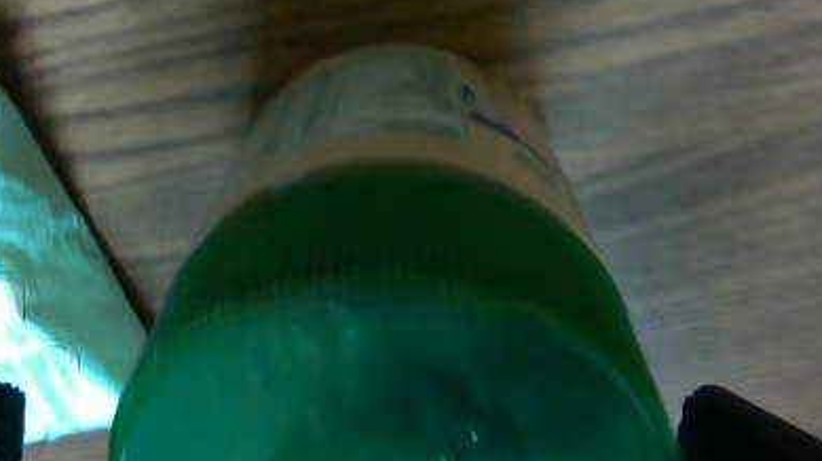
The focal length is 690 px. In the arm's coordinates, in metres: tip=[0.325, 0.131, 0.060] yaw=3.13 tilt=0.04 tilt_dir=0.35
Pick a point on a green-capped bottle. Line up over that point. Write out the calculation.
Green-capped bottle: at (391, 360)
Spot straight below the gripper: (367, 194)
Gap right in the picture ≈ 0.005 m
Gap up in the picture ≈ 0.024 m, after correcting for the viewing angle (in raw pixels, the point is below the landing spot)
Picture right, in the arm's axes = (cos(yaw), sin(yaw)) = (cos(3.13), sin(3.13)) = (-1.000, 0.012)
Picture up, in the arm's axes = (-sin(yaw), cos(yaw)) = (-0.012, -1.000)
Move = gap right × picture right + gap up × picture up = 0.005 × (-1.000, 0.012) + 0.024 × (-0.012, -1.000) = (-0.005, -0.024) m
New position = tip + move = (0.325, 0.131) + (-0.005, -0.024) = (0.320, 0.107) m
Distance to move = √((-0.005)² + (-0.024)²) = 0.025 m
Lined up already (within 0.02 m)? 0.025 ≥ 0.02, so no
